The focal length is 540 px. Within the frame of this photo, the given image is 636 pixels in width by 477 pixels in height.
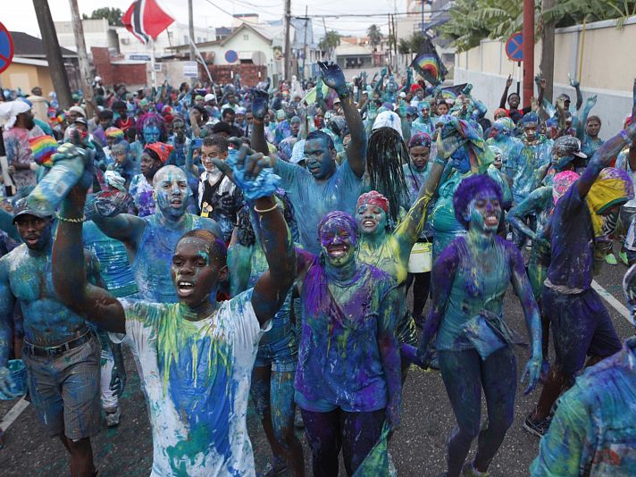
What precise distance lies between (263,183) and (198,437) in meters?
1.11

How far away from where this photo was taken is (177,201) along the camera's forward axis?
380 cm

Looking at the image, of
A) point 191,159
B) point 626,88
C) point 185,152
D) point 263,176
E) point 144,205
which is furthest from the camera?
point 626,88

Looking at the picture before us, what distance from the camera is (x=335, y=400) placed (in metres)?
2.82

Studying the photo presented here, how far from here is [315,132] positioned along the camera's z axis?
13.7ft

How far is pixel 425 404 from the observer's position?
4.47 m

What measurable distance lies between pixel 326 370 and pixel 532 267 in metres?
2.64

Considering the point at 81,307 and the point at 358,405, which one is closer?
the point at 81,307

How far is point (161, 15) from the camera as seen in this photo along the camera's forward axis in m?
20.0

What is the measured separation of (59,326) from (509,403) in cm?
277

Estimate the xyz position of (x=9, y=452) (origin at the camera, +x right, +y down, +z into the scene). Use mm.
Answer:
(-2372, 1645, 4137)

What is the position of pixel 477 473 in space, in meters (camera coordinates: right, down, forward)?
(1.01, 1.49, 3.38)

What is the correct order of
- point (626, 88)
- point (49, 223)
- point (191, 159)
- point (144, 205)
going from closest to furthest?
1. point (49, 223)
2. point (144, 205)
3. point (191, 159)
4. point (626, 88)

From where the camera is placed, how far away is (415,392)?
4.65 m

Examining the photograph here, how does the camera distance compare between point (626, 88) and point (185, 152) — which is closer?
point (185, 152)

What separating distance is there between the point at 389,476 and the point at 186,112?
1390 cm

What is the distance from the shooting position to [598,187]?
145 inches

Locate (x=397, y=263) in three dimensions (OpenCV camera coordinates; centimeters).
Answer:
(50, 16, 339)

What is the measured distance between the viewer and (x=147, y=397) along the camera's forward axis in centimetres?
232

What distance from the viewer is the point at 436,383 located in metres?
4.79

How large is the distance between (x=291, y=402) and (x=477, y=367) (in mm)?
1131

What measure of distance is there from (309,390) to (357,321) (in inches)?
18.8

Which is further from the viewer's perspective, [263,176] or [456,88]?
[456,88]
